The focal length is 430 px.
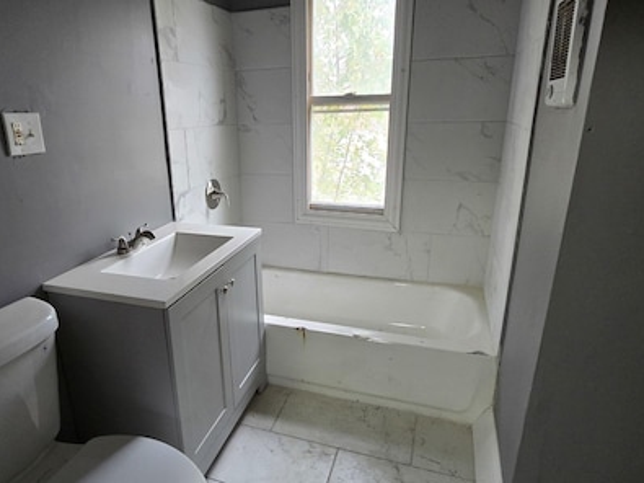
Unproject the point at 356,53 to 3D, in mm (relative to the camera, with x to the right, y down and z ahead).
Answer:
(171, -1016, 2356)

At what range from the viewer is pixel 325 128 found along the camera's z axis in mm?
2526

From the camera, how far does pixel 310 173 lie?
8.64 ft

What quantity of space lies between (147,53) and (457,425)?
2.06 m

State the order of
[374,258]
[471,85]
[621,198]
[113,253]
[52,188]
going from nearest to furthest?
[621,198] → [52,188] → [113,253] → [471,85] → [374,258]

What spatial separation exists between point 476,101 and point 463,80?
4.8 inches

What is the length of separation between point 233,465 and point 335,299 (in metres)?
1.22

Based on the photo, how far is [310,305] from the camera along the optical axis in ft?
8.82

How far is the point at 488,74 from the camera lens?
7.15ft

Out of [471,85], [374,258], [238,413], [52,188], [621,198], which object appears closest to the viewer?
[621,198]

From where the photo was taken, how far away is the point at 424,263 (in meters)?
2.60

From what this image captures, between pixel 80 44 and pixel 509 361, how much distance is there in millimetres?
1841

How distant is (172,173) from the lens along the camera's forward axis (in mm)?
1925

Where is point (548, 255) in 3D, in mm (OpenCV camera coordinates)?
(560, 35, 1158)

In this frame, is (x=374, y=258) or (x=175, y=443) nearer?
(x=175, y=443)

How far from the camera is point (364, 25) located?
2.30 m

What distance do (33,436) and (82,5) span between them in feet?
4.45

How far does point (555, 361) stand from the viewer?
3.70 ft

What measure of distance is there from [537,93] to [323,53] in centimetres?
125

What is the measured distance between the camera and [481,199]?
7.85ft

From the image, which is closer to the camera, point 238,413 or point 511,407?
point 511,407

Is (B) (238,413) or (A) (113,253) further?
(B) (238,413)

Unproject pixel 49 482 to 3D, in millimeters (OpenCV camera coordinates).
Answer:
(-694, 613, 1014)
